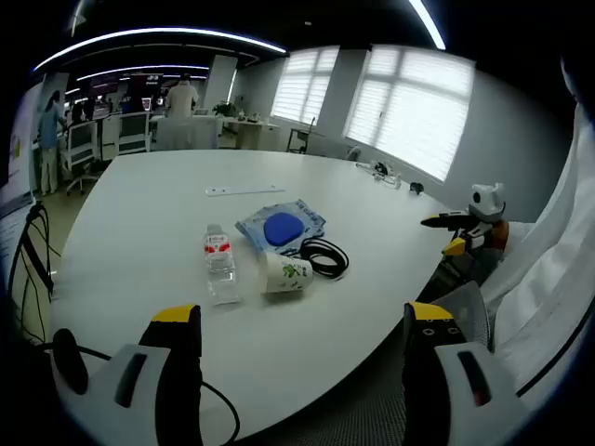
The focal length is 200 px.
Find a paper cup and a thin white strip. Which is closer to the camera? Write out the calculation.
Paper cup: at (284, 273), depth ≈ 30.8 cm
Thin white strip: at (244, 190), depth ≈ 63.9 cm
Comparison: 30.8 < 63.9
Closer to the camera: paper cup
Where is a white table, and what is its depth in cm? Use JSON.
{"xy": [139, 214], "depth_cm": 38.1}
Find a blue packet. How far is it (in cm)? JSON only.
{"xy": [280, 225], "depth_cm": 46.0}
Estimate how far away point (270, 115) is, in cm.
433.0
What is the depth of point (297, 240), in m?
0.46
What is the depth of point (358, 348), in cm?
26.0
